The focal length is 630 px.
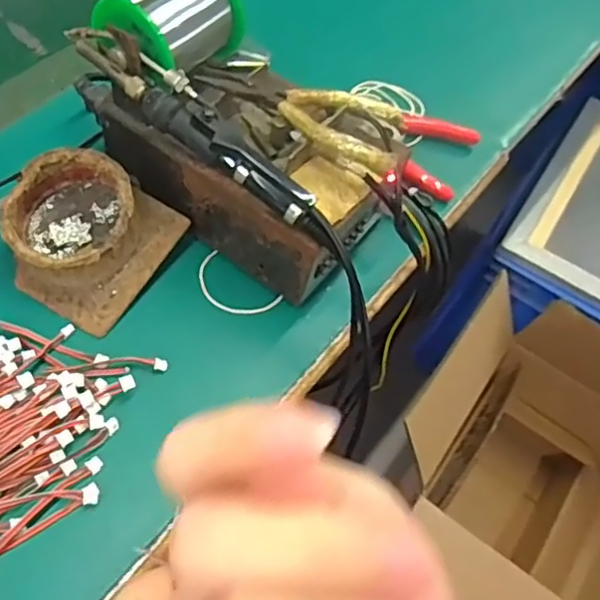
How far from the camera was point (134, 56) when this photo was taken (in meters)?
0.359

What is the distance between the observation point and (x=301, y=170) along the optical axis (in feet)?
1.276

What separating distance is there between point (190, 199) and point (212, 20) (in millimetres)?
114

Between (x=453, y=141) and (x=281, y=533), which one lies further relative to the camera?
(x=453, y=141)

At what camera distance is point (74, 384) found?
0.353 meters

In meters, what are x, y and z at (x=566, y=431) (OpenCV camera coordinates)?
(0.443, 0.222, 1.160)

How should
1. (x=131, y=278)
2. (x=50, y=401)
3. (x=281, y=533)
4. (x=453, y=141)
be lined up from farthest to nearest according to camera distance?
(x=453, y=141), (x=131, y=278), (x=50, y=401), (x=281, y=533)

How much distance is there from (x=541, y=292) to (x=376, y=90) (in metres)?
0.539

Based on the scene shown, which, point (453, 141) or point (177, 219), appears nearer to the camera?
point (177, 219)

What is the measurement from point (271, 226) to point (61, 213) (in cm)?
15.2

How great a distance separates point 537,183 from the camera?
102.2 cm

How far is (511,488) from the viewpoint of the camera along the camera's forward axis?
1.166m

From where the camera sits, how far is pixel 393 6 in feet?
2.642

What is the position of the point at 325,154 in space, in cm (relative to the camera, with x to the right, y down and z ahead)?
(1.4, -9.0, 39.1)

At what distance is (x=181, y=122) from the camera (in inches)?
14.09

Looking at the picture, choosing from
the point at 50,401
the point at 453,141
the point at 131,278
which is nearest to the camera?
the point at 50,401

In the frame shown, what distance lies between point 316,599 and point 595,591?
1.283m

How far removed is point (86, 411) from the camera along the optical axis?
13.82 inches

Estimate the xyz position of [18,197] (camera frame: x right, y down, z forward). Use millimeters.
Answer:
(-183, -67, 382)

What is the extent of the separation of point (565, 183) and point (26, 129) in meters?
0.911

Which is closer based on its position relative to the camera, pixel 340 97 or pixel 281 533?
pixel 281 533

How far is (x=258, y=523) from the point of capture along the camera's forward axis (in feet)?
0.417

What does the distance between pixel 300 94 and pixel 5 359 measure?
243mm
